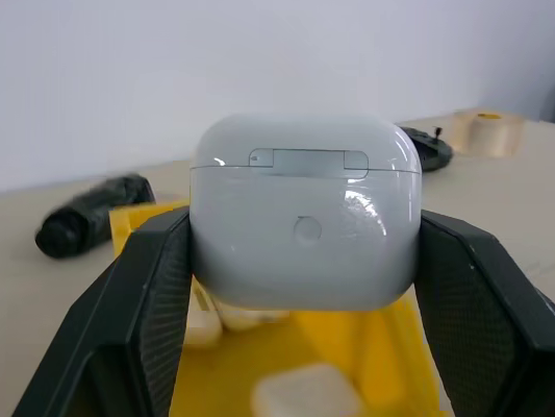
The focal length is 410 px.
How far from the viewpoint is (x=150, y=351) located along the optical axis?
0.210 feet

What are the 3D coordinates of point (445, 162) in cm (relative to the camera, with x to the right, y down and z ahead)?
(24.8, -6.9, 61.0)

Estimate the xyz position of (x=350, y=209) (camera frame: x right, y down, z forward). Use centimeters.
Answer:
(1.5, 0.0, 8.8)

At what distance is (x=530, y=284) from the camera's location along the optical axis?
2.55 inches

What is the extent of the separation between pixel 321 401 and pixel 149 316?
17.6 cm

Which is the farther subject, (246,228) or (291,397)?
(291,397)

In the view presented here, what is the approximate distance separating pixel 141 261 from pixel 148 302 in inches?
0.45

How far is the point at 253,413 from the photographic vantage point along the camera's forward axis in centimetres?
21.8

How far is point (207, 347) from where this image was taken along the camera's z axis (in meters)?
0.26

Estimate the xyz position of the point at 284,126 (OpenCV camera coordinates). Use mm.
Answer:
(1, -18, 89)

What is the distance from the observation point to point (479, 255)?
71 millimetres

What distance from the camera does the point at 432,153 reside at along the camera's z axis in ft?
1.98

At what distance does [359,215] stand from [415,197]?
0.01 metres

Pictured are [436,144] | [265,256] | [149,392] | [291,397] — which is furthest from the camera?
[436,144]

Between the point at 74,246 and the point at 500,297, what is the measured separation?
0.38 metres

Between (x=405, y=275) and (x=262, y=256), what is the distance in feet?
0.10

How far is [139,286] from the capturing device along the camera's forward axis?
6.5cm

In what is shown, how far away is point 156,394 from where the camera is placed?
67 mm

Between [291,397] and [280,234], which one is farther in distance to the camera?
[291,397]

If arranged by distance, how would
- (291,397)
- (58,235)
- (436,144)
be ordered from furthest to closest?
(436,144) > (58,235) > (291,397)

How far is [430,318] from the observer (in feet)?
0.29

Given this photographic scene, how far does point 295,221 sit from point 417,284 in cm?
3.3

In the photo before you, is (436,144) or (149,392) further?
(436,144)
